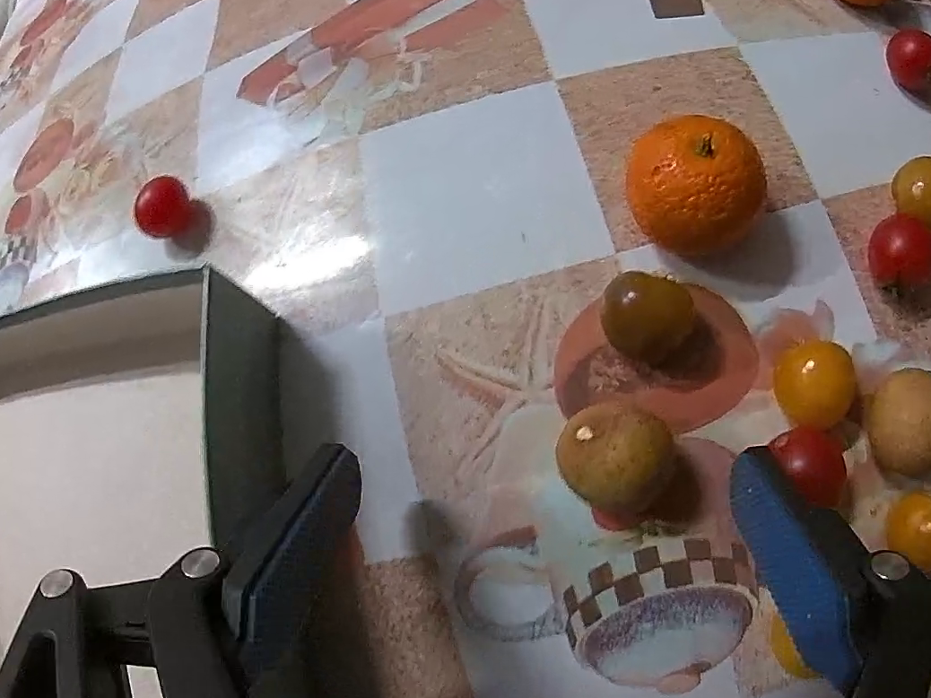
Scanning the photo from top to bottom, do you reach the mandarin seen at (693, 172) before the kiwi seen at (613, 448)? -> Yes.
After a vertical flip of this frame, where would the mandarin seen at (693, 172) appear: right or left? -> Right.
